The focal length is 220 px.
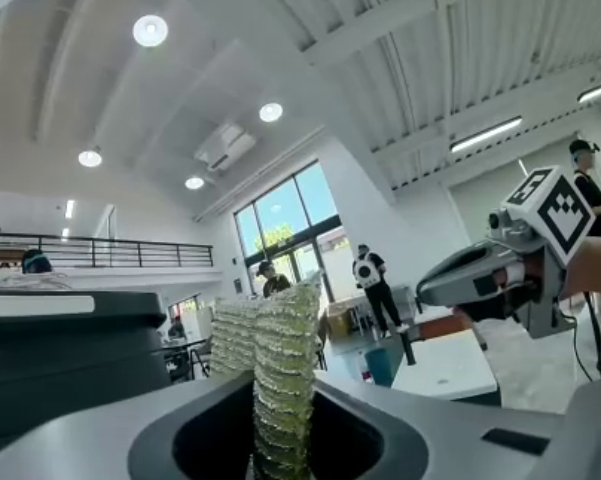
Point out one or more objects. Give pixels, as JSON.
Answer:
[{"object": "dark cabinet", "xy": [14, 369]}, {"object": "yellow-green mesh scrubber", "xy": [287, 385]}]

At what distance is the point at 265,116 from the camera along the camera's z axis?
447.3cm

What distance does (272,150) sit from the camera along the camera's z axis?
5387 millimetres

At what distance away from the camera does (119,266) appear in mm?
4237

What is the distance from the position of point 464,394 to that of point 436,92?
2.77 meters

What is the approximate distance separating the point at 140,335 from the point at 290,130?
5.64m

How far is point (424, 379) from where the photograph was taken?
783 millimetres

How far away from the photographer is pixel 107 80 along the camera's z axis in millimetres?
2806

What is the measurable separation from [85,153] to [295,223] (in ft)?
16.54

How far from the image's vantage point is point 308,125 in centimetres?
496.2

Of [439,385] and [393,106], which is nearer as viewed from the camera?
[439,385]

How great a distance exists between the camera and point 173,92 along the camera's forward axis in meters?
3.71

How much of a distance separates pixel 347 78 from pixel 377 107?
0.60 meters

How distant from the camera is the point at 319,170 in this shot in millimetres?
5582

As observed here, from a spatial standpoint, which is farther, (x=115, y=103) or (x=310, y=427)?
(x=115, y=103)

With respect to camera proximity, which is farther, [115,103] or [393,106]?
[115,103]

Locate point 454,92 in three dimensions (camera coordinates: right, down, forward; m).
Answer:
(1.779, -1.699, 2.122)

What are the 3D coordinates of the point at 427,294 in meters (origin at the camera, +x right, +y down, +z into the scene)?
(0.134, 0.055, 0.218)
